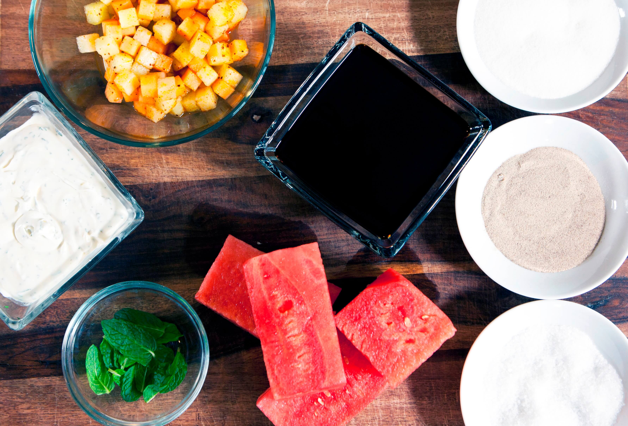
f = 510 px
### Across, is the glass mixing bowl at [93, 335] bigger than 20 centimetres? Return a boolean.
false

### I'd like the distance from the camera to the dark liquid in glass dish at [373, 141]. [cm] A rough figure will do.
31 centimetres

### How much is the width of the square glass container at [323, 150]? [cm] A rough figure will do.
12 centimetres

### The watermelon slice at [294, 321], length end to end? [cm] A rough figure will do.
9 centimetres

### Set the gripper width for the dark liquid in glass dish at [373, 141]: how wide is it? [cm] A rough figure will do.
10 centimetres

